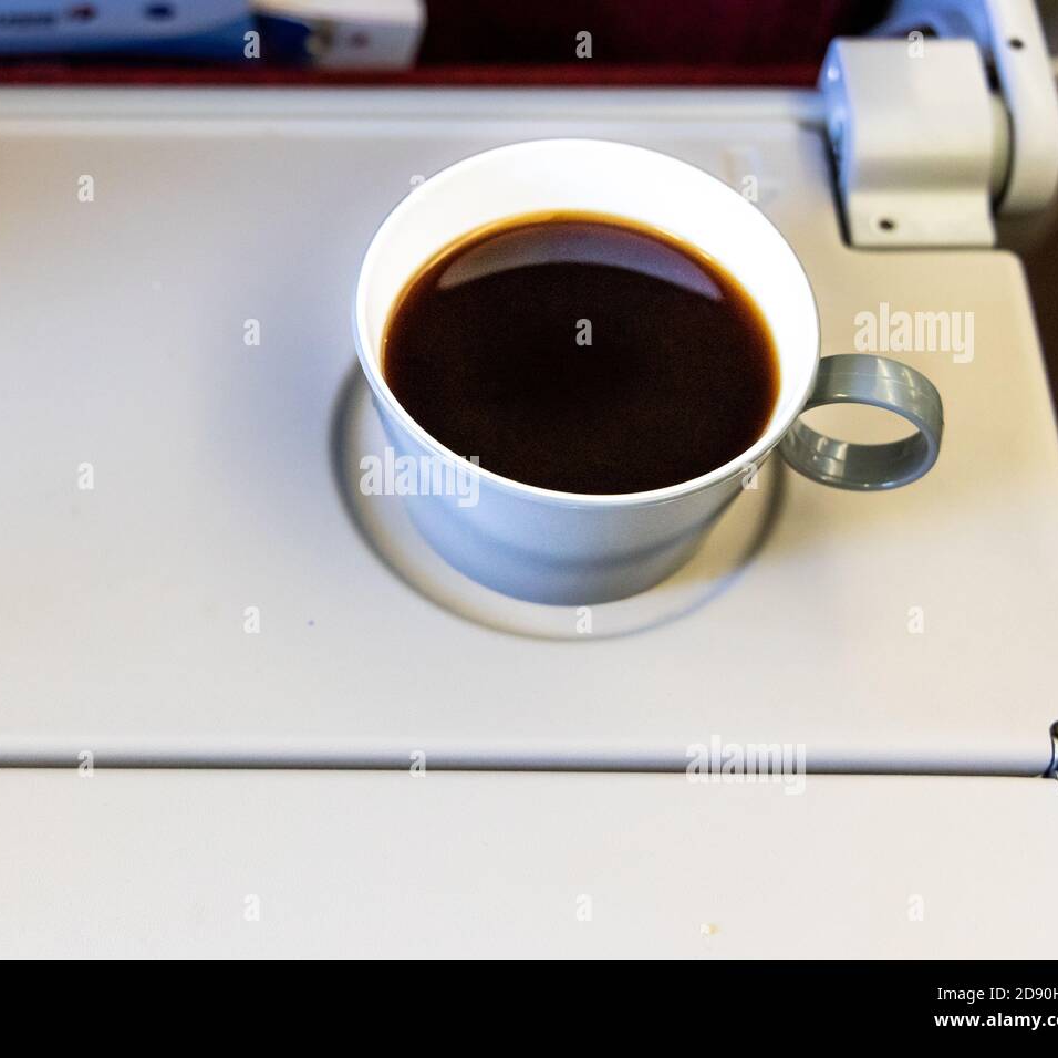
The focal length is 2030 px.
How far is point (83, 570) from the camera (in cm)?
37.9
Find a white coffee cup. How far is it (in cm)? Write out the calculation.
Location: (665, 516)
Edge pixels: (360, 287), (924, 468)
Apparent size = √((924 - 360)² + (468 - 287)²) = 592 px
Actual size ≈ 10.9 cm
Distance from the camera = focal length · actual size / apparent size = 2030 · 10.9 / 592 = 37.4 cm
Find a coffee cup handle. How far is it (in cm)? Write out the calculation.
Location: (873, 393)
Edge pixels: (789, 464), (937, 391)
Apparent size = √((937 - 789)² + (464 - 391)²) = 165 px
Actual size ≈ 3.0 cm
Distance from the camera = focal length · actual size / apparent size = 2030 · 3.0 / 165 = 36.9 cm
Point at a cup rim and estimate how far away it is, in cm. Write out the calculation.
Location: (540, 491)
Edge pixels: (360, 271), (799, 410)
Apparent size = √((799 - 360)² + (410 - 271)²) = 460 px
Actual size ≈ 7.8 cm
Distance from the camera = focal length · actual size / apparent size = 2030 · 7.8 / 460 = 34.4 cm
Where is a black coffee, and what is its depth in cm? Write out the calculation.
Location: (581, 354)
Edge pixels: (389, 329), (777, 383)
Apparent size = √((777 - 389)² + (383 - 329)²) = 392 px
Actual size ≈ 7.3 cm
Distance from the camera = focal length · actual size / apparent size = 2030 · 7.3 / 392 = 37.8 cm
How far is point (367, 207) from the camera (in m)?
0.42
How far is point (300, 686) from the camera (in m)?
0.37
